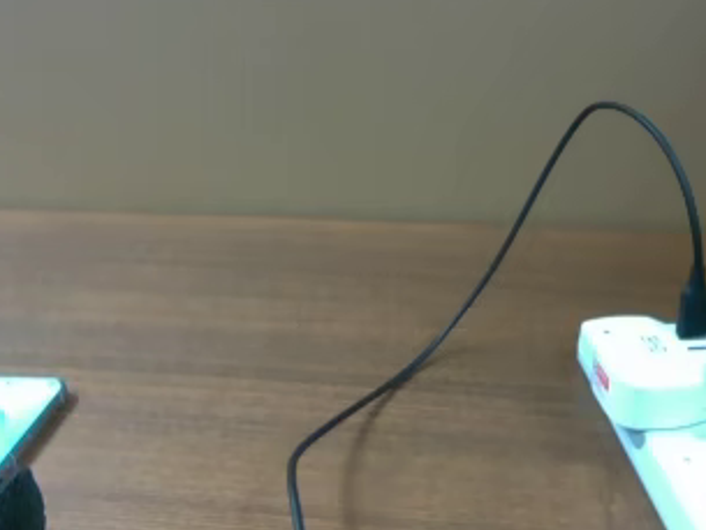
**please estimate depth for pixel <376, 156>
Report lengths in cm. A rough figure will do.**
63 cm

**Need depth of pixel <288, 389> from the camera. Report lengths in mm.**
438 mm

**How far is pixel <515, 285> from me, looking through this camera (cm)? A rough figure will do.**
54 cm

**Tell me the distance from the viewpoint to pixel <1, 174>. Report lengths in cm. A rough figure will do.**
69 cm

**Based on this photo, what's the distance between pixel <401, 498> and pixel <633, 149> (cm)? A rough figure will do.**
38 cm

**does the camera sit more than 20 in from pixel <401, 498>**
no

